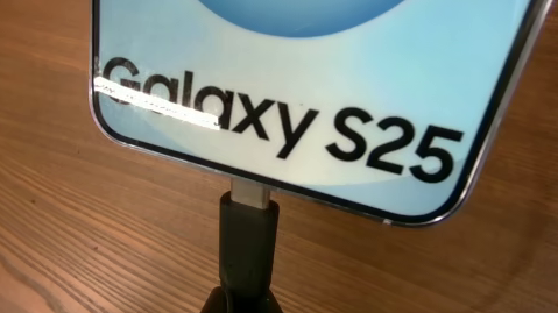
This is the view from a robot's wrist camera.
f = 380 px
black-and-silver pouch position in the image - Black-and-silver pouch not visible.
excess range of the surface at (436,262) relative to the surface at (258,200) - 8.6 inches.
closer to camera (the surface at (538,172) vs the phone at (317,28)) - The phone at (317,28).
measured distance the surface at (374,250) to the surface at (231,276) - 9.7 inches.
